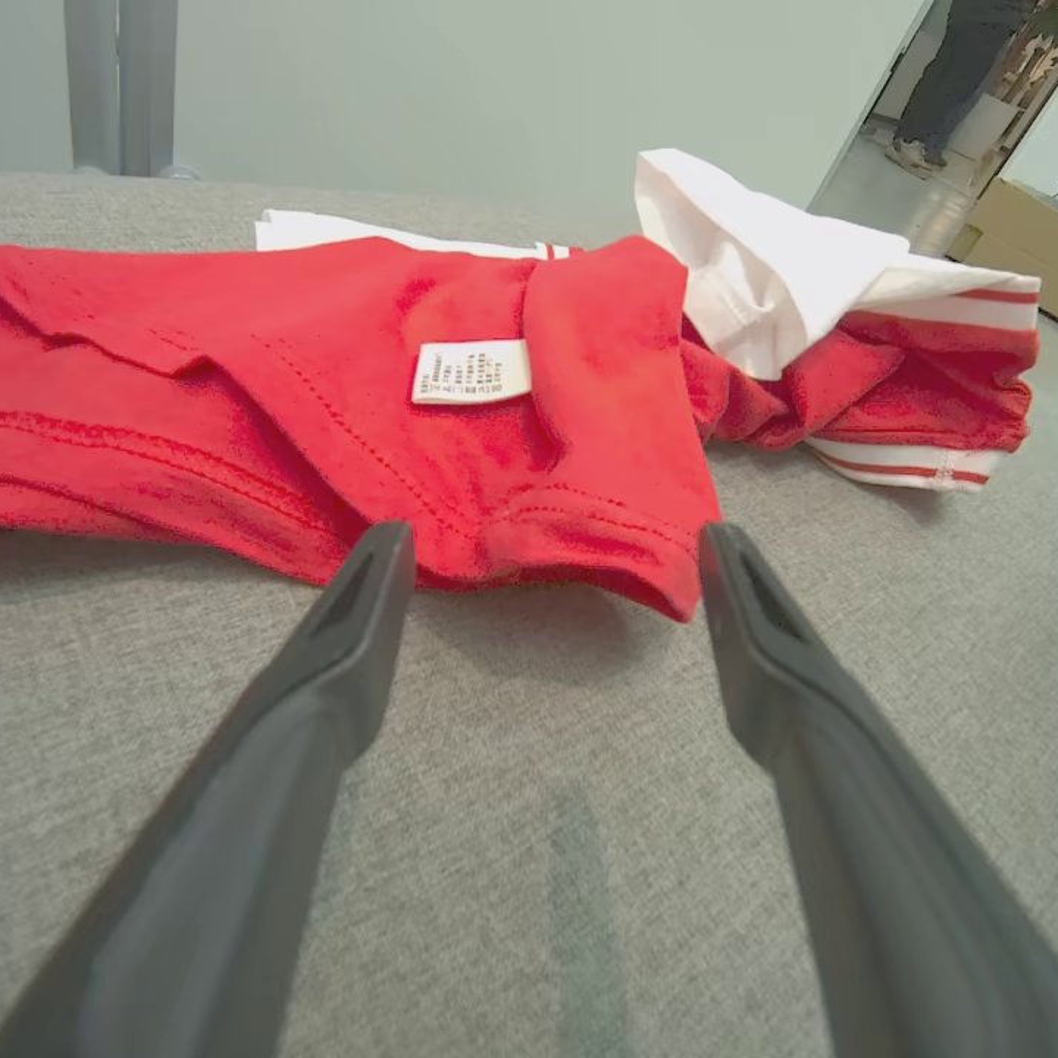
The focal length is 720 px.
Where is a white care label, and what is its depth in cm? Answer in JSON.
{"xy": [469, 372], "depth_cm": 18.1}
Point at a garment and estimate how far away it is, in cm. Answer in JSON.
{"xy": [103, 394], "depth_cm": 14.5}
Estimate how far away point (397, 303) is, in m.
0.194
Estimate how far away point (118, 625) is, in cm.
13.3
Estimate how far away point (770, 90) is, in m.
0.913
